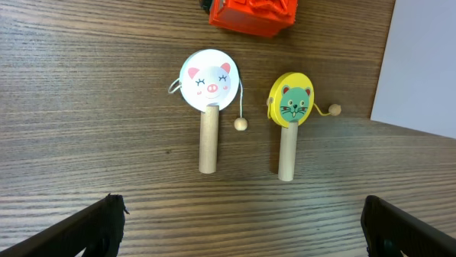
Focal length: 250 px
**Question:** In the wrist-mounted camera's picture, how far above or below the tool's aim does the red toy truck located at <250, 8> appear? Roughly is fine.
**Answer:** Up 67 mm

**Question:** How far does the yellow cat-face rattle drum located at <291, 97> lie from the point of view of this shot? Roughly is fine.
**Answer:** About 218 mm

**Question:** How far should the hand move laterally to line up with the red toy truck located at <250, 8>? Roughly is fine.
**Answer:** Right 4 mm

